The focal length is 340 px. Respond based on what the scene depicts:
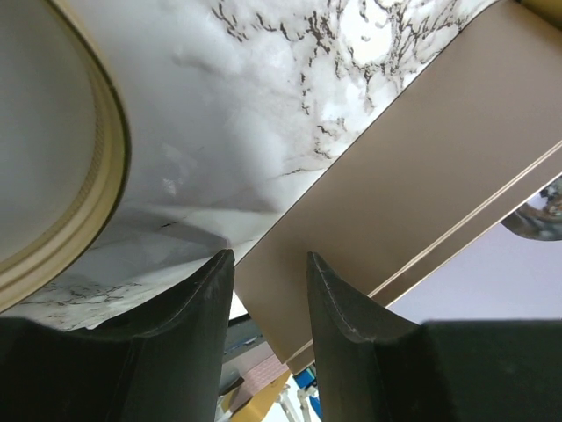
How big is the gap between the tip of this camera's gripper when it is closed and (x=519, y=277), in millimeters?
800

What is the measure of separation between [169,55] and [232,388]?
34.15 inches

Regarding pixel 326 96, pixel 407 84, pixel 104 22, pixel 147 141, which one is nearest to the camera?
pixel 104 22

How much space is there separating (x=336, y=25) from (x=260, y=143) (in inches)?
1.50

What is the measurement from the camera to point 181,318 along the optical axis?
77mm

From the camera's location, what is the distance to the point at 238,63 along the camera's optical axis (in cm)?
7.4

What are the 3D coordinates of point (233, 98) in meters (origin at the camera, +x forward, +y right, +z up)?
(0.082, -0.012, 0.028)

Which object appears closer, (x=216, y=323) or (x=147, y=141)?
(x=147, y=141)

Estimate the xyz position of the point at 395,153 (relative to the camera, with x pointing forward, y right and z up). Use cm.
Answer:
(13.6, 4.4, 2.4)

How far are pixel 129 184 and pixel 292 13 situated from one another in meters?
0.054

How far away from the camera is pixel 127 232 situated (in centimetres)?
9.8

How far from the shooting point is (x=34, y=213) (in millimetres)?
70

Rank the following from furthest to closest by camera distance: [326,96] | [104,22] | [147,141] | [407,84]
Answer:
[407,84] > [326,96] > [147,141] > [104,22]

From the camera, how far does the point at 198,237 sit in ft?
0.420

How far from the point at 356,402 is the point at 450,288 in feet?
2.802

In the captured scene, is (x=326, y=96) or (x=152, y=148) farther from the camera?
(x=326, y=96)

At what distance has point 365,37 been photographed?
9.4cm

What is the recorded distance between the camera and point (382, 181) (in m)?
0.138

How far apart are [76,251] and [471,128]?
0.428 feet

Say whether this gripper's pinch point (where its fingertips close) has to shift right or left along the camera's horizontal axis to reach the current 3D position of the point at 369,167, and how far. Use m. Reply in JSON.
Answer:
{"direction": "right", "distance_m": 0.041}

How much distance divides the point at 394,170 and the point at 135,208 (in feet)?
0.314

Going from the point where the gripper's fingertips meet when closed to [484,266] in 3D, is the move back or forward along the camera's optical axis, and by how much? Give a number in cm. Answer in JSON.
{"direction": "forward", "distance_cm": 62.9}

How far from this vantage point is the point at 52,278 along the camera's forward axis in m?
0.074

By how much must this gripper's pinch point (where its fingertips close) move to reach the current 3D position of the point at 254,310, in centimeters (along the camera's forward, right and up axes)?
(1.4, -0.8, -2.7)

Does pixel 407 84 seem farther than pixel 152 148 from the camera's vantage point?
Yes

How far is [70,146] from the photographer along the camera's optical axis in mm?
64

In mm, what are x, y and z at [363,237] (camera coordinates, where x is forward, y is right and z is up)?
(140, 33, -9)
